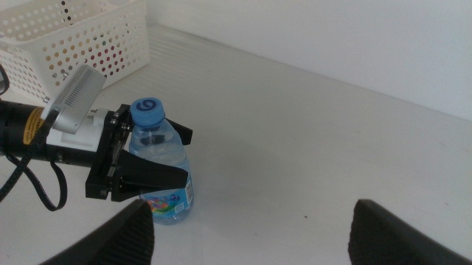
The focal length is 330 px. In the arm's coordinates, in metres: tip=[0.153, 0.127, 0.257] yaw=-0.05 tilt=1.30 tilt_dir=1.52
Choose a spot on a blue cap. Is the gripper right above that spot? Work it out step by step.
Blue cap: at (148, 114)
Going straight down, the gripper lands: below the image
Gap right in the image ≈ -0.090 m
Gap up in the image ≈ 0.186 m
Image right, in the arm's axes = (cos(yaw), sin(yaw)) = (cos(-0.05), sin(-0.05)) = (0.999, -0.050)
Image up, in the arm's axes = (-sin(yaw), cos(yaw)) = (0.050, 0.999)
Move = gap right × image right + gap up × image up = -0.090 × (0.999, -0.050) + 0.186 × (0.050, 0.999) = (-0.081, 0.190) m
Target = tip + move = (0.153, 0.127) + (-0.081, 0.190) = (0.072, 0.317) m
Length of the move = √((-0.081)² + 0.190²) = 0.207 m
Lined up (within 0.02 m)? 0.207 ≥ 0.02, so no
